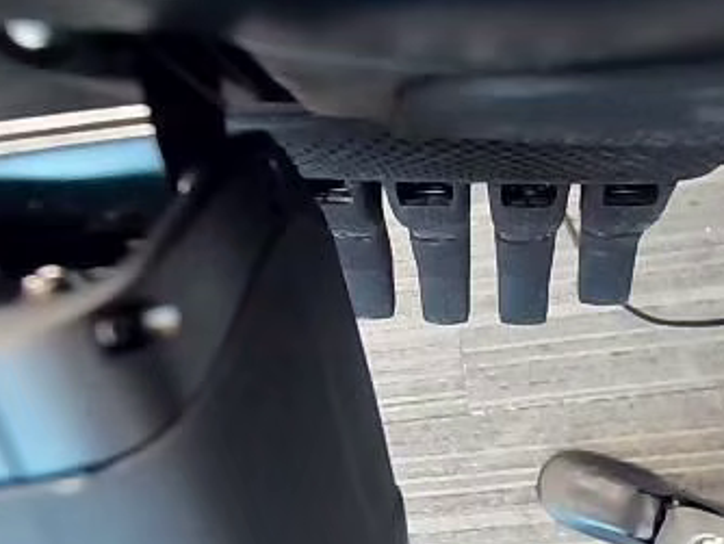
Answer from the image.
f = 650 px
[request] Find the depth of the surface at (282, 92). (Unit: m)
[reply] The camera is 0.072 m from the surface at (282, 92).
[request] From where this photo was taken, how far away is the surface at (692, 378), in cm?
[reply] About 55.7 cm from the camera.
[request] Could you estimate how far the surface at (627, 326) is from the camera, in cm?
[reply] I'd say 58.7 cm.
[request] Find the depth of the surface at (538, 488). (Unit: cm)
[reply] I'd estimate 59.3 cm.
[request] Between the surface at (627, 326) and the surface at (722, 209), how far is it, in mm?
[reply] About 142 mm.
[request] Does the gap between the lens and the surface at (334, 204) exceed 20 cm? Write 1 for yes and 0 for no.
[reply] 0
